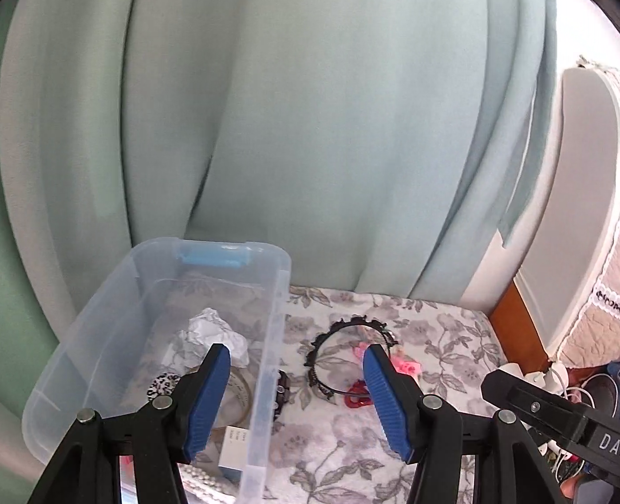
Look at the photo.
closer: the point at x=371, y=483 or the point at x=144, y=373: The point at x=371, y=483.
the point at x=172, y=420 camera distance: 6.4 cm.
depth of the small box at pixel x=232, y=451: 19.0 cm.
